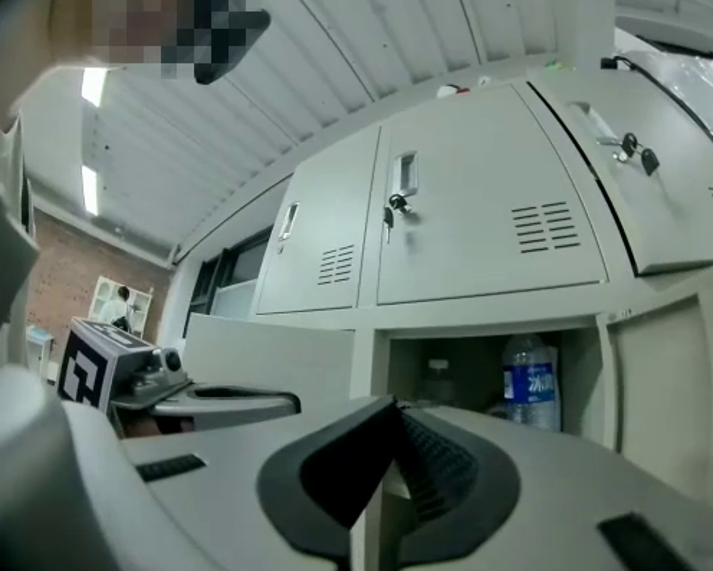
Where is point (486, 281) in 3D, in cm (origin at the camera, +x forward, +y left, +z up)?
(20.0, -13.4, 0.5)

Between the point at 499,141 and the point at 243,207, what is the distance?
2.402 metres

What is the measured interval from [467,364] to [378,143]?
0.507 metres

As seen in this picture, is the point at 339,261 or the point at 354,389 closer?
the point at 354,389

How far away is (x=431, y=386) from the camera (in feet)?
1.286

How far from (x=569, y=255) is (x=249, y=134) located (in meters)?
2.134

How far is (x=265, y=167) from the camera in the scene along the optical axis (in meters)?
1.879

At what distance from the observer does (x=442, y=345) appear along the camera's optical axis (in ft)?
1.422

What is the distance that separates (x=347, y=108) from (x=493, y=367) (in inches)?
68.21

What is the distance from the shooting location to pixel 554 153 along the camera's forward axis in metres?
0.184

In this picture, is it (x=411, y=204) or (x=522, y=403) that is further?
(x=411, y=204)

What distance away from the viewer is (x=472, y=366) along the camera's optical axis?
0.402 m

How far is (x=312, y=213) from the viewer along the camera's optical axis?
0.441 m

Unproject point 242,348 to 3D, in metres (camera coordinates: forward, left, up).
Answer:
(0.279, 0.156, -0.084)

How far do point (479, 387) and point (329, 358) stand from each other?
1.109 ft

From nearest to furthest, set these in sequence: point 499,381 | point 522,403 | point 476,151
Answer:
point 522,403 < point 476,151 < point 499,381

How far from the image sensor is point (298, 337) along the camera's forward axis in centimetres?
28.3

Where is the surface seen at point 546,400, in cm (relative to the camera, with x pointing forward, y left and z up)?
(17.5, -21.7, -13.7)

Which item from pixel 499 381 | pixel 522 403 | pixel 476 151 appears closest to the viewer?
pixel 522 403

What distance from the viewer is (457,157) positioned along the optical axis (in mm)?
274

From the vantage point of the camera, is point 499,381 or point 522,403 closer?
point 522,403

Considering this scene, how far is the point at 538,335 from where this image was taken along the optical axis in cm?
21.7

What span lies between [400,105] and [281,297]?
138.6 centimetres
